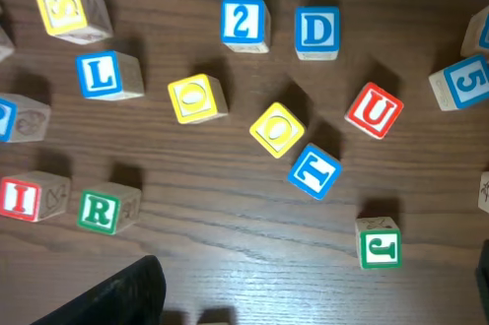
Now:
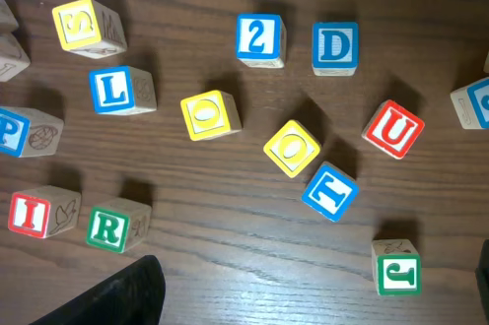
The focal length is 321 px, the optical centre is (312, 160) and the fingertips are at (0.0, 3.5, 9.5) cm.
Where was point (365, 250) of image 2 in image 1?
[349, 228]
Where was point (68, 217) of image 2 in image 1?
[58, 201]
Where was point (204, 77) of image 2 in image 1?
[190, 62]
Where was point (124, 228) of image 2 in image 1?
[114, 210]
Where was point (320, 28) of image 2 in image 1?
[303, 12]
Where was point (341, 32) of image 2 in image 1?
[323, 17]
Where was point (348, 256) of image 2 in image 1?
[333, 234]
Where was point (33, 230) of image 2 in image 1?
[23, 214]
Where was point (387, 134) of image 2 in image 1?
[368, 115]
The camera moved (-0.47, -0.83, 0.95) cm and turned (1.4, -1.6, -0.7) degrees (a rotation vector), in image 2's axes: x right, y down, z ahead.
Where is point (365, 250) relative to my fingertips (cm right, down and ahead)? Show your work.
In image 1: (349, 228)
Lens distortion: small
With the camera's turn undone = (349, 228) rotated by (-1.4, 1.6, 0.7) degrees = (357, 237)
Shift in y = 237 - 250 = -13 px
Pixels from centre = 237 - 160 = 77 px
Depth = (focal length * move down - pixels from centre * move ahead) / shift = (321 * (-0.83) - 77 * 0.95) / (-13) = (-266.43 - 73.15) / (-13) = -339.58 / (-13) = 26.1 cm
Right of the camera = (x - centre x) * depth / focal length = (365 - 312) * 26.1 / 321 = 4.3 cm
Down from the camera = (y - centre y) * depth / focal length = (250 - 160) * 26.1 / 321 = 7.3 cm
Offset = (right, down, depth) - fingertips = (4.3, 7.3, 26.1) - (0.0, 3.5, 9.5) = (4.3, 3.8, 16.6) cm
Would closing now pinch that exact spot? no
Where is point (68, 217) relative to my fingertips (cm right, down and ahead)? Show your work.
In image 1: (58, 201)
Lens distortion: small
With the camera's turn undone = (58, 201) rotated by (-1.4, 1.6, 0.7) degrees = (71, 205)
Shift in y = 205 - 217 = -12 px
Pixels from centre = 205 - 160 = 45 px
Depth = (focal length * move down - pixels from centre * move ahead) / shift = (321 * (-0.83) - 45 * 0.95) / (-12) = (-266.43 - 42.75) / (-12) = -309.18 / (-12) = 25.8 cm
Right of the camera ~ -19.9 cm
Down from the camera ~ 4.7 cm
Offset = (right, down, depth) - fingertips = (-19.9, 4.7, 25.8) - (0.0, 3.5, 9.5) = (-19.9, 1.2, 16.3) cm
Would closing now pinch that exact spot? no
